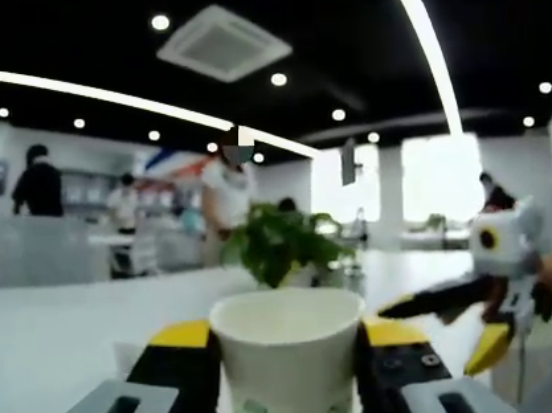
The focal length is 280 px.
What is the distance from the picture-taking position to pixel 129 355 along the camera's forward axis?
31.9 centimetres

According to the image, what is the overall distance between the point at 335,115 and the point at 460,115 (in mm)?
2183

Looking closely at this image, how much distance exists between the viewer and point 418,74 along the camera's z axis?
123.27 inches

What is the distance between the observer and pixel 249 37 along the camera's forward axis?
2066 millimetres

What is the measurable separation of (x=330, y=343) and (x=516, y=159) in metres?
6.02

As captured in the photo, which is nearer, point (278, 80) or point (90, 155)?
point (278, 80)

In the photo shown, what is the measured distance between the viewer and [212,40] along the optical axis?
6.809 ft

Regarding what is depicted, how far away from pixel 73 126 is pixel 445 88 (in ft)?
19.25

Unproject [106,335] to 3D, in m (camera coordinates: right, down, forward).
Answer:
(-0.372, 0.284, 0.491)

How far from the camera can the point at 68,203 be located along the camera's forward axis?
3827 mm

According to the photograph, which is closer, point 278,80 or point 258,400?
point 258,400

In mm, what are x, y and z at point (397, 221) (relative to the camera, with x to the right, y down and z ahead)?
(2451, 314, 5329)

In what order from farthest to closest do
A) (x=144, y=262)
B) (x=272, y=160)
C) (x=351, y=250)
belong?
(x=272, y=160) > (x=144, y=262) > (x=351, y=250)

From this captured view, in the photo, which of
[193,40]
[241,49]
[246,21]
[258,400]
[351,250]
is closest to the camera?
[258,400]

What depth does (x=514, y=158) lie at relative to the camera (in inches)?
154.24

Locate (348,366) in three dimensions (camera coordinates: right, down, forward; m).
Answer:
(0.027, 0.061, 0.093)

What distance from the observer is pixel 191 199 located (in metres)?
5.42

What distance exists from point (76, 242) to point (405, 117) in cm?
499.1

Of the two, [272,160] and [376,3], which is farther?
[272,160]

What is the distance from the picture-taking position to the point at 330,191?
6.26m

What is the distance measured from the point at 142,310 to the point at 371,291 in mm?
736

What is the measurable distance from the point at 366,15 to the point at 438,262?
7.462 ft

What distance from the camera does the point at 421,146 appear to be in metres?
5.11
